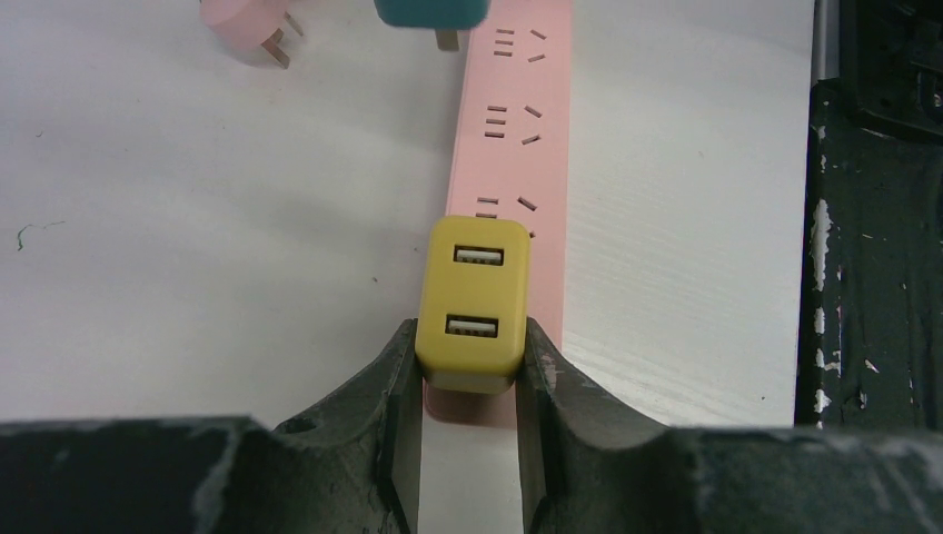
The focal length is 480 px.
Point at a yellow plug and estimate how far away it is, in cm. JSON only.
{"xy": [473, 308], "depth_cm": 11.3}
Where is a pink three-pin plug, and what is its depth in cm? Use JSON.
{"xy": [244, 21], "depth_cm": 20.4}
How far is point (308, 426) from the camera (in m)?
0.07
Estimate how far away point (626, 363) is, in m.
0.19
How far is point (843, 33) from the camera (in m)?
0.26
